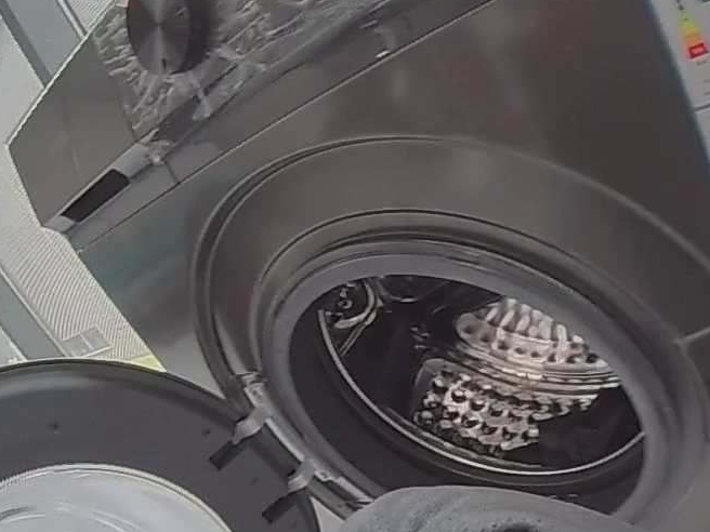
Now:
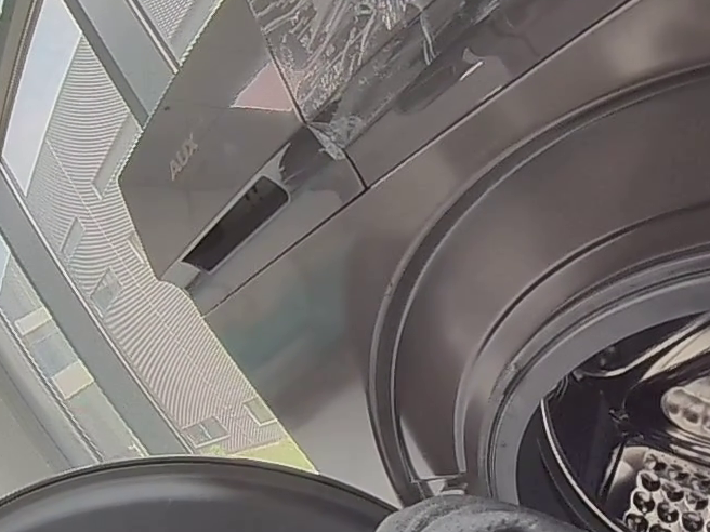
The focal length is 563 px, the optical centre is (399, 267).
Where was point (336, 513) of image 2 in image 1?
[169, 397]
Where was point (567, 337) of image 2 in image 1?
[304, 283]
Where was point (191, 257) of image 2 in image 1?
[65, 213]
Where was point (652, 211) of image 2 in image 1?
[339, 215]
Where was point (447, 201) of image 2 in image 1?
[225, 197]
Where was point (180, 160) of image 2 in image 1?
[56, 145]
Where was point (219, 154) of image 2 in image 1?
[83, 147]
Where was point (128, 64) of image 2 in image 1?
out of view
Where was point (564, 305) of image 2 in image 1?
[299, 264]
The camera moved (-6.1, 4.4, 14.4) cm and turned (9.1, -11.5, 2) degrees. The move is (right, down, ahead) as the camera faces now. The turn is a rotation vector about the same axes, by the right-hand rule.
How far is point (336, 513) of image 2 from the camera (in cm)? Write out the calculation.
Match in image 1: (169, 397)
Lens distortion: too large to triangulate
Estimated depth ≈ 31.5 cm
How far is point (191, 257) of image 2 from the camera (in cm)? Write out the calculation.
Match in image 1: (65, 213)
Lens distortion: too large to triangulate
Estimated depth ≈ 35.1 cm
